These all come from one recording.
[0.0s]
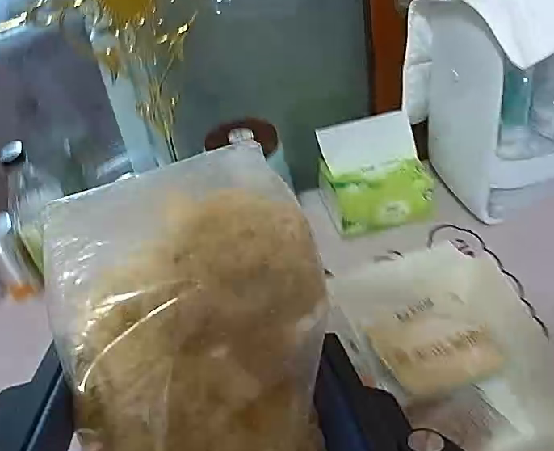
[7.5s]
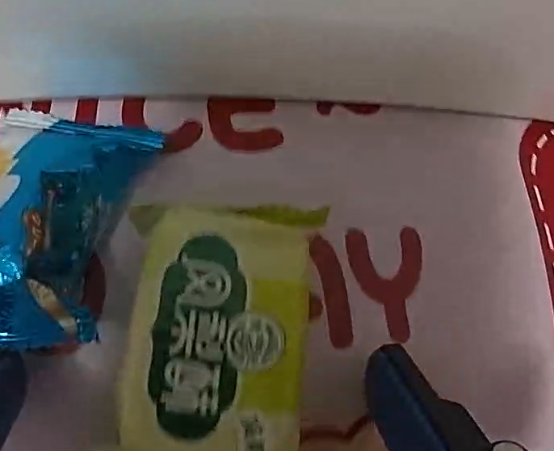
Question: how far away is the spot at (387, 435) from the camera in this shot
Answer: Roughly 10.4 cm.

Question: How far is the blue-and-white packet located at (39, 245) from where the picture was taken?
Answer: Roughly 9.7 cm.

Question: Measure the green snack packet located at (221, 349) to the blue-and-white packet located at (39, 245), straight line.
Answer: Roughly 4.5 cm.

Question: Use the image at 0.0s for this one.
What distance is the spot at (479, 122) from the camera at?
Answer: Roughly 52.6 cm.

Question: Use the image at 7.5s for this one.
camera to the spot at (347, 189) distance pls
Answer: Roughly 14.1 cm.

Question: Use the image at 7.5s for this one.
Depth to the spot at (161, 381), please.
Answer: Roughly 9.8 cm.

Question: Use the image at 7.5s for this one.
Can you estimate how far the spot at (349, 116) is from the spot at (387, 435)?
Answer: Roughly 9.2 cm.

